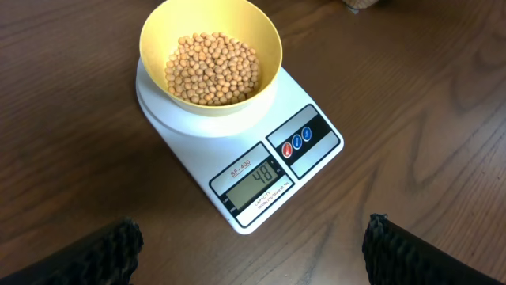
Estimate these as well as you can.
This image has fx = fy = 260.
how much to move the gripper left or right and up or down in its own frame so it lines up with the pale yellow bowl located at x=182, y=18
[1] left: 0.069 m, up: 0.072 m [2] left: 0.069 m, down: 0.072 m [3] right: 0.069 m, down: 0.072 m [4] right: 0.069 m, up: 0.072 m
[1] left: 0.069 m, up: 0.072 m

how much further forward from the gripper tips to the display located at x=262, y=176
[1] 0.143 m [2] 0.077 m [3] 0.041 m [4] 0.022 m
[1] 0.143 m

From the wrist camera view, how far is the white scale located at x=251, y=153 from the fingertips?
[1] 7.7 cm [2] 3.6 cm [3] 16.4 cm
[3] 16.4 cm

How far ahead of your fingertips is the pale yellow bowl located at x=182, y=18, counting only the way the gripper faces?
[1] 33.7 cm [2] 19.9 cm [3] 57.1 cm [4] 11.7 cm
[2] 19.9 cm

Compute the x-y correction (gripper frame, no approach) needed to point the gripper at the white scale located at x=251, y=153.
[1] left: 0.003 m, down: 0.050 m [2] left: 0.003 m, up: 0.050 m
[1] left: 0.003 m, down: 0.050 m

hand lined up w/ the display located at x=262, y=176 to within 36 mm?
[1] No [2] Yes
[1] No

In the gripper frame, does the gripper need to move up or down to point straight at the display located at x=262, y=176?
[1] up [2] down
[2] down

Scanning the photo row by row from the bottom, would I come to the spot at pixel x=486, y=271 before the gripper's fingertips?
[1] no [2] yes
[2] yes

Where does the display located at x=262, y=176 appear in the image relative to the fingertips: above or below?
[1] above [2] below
[1] above

